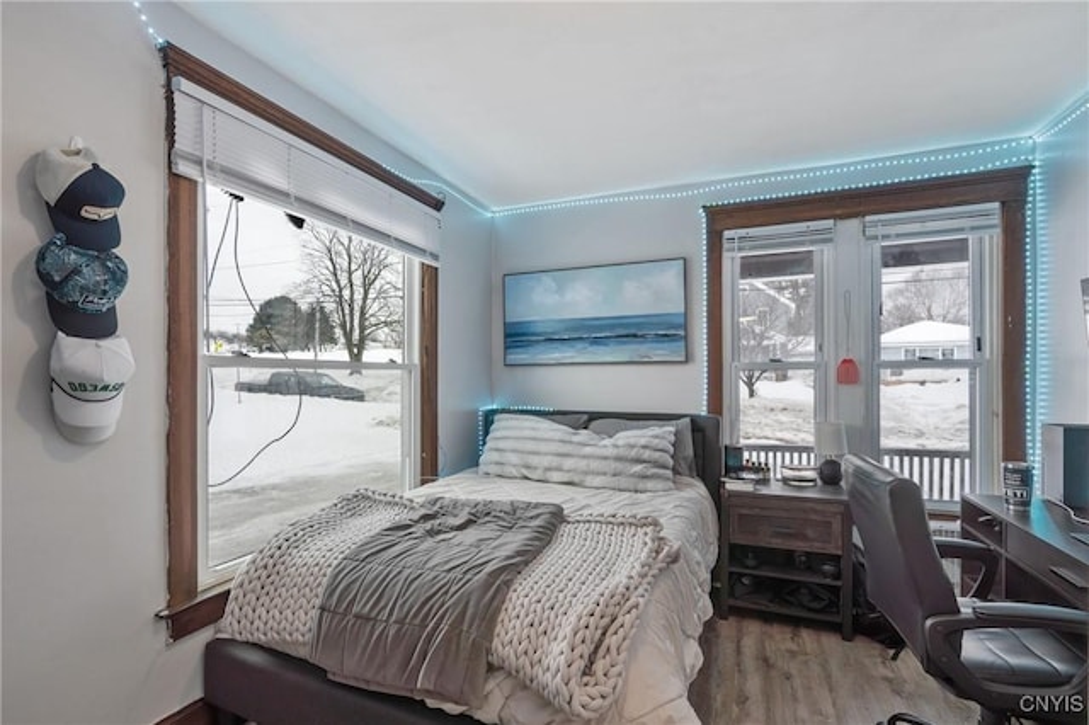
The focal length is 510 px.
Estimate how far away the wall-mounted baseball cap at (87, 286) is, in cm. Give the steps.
Edges: (62, 235), (62, 333)
True size ~ 27.1 cm
Apparent size = 333 - 235 = 98 px
Distance = focal length * true size / apparent size = 510 * 27.1 / 98 = 141.0 cm
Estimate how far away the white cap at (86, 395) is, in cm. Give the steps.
Edges: (91, 339), (91, 445)
True size ~ 29.4 cm
Apparent size = 445 - 339 = 106 px
Distance = focal length * true size / apparent size = 510 * 29.4 / 106 = 141.5 cm
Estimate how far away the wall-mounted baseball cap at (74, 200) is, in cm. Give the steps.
Edges: (81, 147), (81, 248)
True size ~ 27.6 cm
Apparent size = 248 - 147 = 101 px
Distance = focal length * true size / apparent size = 510 * 27.6 / 101 = 139.4 cm
